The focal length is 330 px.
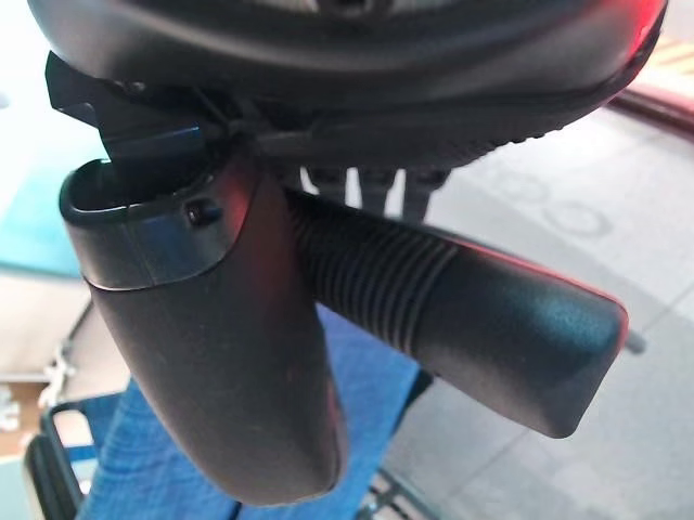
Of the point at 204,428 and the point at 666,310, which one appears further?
the point at 666,310

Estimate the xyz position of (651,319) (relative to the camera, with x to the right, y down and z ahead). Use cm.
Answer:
(54.1, 8.7, 57.2)

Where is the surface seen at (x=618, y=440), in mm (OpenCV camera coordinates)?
(486, 304, 573)

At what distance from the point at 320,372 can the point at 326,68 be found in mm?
64

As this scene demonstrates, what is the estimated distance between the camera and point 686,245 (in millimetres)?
561

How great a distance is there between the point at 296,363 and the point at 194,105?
0.180ft

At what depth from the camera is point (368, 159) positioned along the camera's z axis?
69 millimetres

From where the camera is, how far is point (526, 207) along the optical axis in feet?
2.439

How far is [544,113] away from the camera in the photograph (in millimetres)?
56

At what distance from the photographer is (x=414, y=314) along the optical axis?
0.216 ft

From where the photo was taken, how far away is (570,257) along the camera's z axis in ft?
2.187

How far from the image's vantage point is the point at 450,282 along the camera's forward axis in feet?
0.212

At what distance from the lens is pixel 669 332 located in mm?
555

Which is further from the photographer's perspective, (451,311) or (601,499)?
(601,499)

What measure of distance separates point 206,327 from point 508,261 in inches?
2.38

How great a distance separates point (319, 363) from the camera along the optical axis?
0.264 feet

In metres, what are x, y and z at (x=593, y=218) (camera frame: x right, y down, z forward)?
(0.501, -0.106, 0.658)

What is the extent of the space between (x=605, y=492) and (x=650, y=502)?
0.208 ft

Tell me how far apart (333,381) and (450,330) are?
0.039 meters

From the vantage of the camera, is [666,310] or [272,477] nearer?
[272,477]

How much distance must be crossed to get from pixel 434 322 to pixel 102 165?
70mm
